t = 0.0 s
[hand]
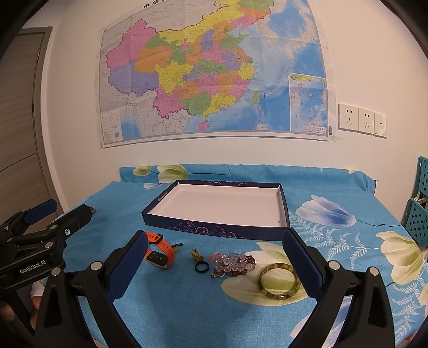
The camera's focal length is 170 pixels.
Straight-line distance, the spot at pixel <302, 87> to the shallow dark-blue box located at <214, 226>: 474 mm.
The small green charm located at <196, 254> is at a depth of 238 mm.
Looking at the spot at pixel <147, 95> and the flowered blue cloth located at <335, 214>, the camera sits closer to the flowered blue cloth located at <335, 214>.
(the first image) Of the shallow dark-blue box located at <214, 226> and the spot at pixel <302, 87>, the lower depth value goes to the shallow dark-blue box located at <214, 226>.
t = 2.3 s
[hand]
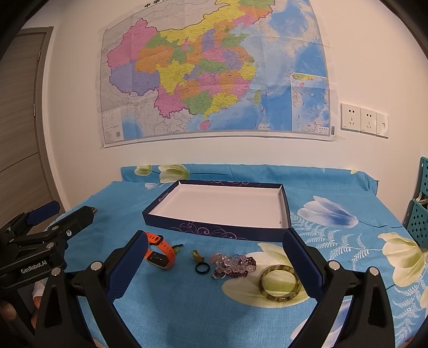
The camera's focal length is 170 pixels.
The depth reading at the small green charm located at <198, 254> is 240 mm.
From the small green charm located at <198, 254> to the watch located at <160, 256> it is 65 mm.
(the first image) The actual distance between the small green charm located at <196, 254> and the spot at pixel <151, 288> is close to 92 mm.
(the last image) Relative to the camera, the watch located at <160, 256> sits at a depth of 237 mm.
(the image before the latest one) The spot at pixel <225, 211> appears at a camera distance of 365 mm.
